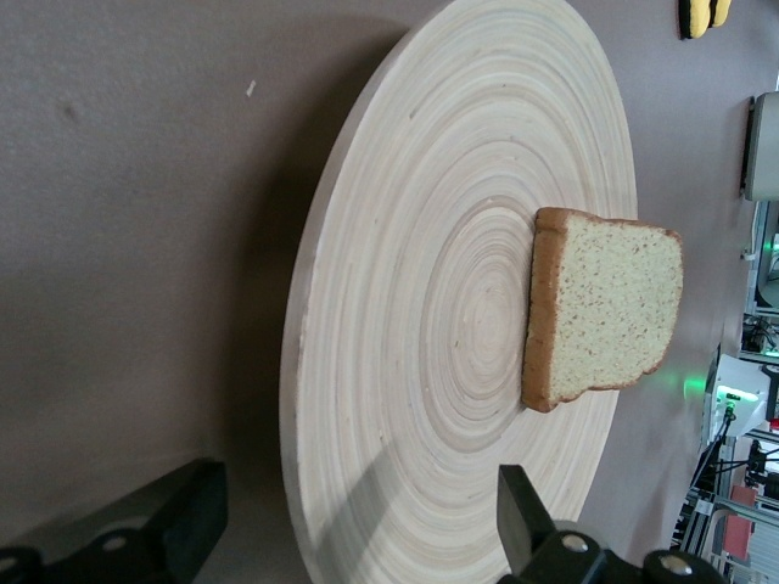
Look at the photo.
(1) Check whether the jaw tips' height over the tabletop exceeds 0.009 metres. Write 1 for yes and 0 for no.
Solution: 1
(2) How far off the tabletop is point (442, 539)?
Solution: 0.021 metres
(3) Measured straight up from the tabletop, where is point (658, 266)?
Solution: 0.059 metres
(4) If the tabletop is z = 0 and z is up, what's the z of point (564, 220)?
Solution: 0.030 metres
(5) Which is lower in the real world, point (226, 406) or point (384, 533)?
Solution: point (226, 406)
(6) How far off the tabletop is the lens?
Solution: 0.130 metres
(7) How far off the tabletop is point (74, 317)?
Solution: 0.000 metres
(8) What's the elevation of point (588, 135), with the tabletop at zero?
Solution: 0.031 metres
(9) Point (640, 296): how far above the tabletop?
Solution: 0.054 metres
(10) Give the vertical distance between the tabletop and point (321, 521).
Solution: 0.037 metres
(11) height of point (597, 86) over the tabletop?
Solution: 0.037 metres
